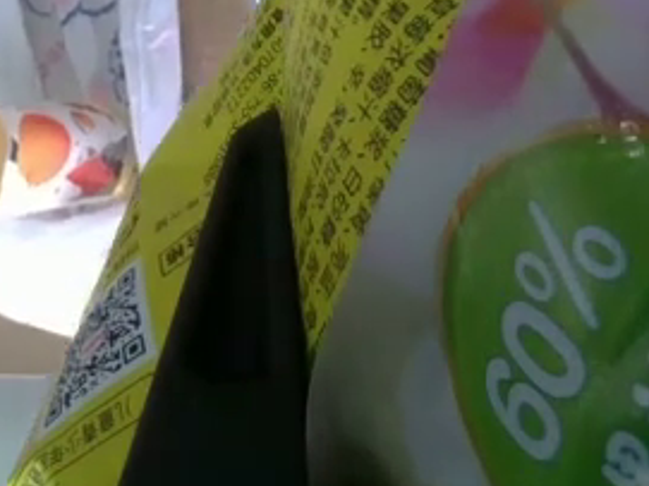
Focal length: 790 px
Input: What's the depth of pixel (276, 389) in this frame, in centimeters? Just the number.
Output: 7.6
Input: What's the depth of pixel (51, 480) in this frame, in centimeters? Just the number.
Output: 10.2
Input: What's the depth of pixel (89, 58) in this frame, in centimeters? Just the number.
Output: 49.1
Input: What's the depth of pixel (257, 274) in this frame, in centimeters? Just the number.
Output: 8.6
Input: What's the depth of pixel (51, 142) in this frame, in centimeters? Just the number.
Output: 41.1
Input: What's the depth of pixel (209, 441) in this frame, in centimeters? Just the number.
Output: 7.2
